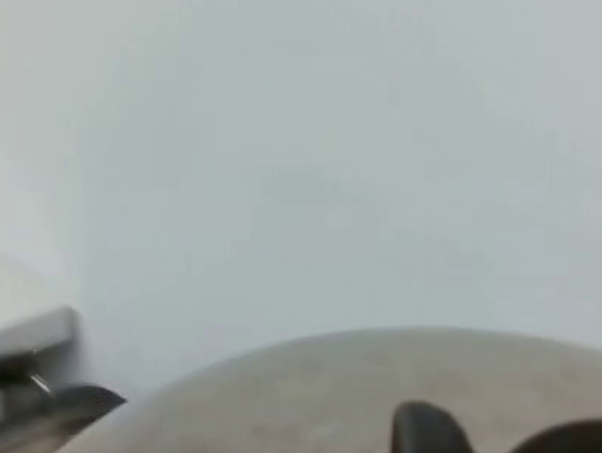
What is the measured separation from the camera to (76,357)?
2.841 feet

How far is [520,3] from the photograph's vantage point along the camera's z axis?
473mm

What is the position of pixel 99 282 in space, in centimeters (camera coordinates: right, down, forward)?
(-17.8, 5.0, 80.6)

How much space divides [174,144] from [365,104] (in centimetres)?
18.6

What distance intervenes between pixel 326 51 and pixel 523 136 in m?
0.134

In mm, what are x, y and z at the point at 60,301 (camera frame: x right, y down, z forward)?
(-228, 71, 861)

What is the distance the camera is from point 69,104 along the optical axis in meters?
0.754

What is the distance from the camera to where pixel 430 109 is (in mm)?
525

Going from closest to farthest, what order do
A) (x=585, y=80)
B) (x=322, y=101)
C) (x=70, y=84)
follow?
(x=585, y=80)
(x=322, y=101)
(x=70, y=84)

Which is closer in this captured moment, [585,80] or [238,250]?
[585,80]

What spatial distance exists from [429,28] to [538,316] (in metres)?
0.168

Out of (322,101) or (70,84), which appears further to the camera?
(70,84)

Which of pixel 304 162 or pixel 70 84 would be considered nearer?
pixel 304 162

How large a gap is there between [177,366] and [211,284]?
0.318 feet

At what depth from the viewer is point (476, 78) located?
50.1cm

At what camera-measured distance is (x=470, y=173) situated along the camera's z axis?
1.705 feet

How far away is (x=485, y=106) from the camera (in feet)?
1.644

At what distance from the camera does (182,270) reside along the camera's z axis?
72.7cm

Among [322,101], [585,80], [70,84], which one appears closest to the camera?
[585,80]

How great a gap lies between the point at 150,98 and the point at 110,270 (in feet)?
0.586

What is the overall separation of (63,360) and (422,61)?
52.0 cm

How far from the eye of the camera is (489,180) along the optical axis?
0.513 m

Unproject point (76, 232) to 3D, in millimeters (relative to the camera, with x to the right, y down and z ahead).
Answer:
(-198, 5, 804)
